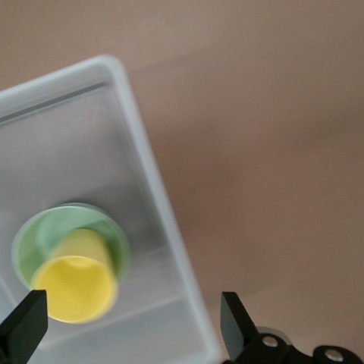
- Exercise: find the lateral displacement from the fingertips to the green bowl at (34, 239). (Unit: cm) Use signs: + is right.
= -13.5
- How far must the jaws travel forward to reach the level of the green bowl at (34, 239), in cm?
= 19.0
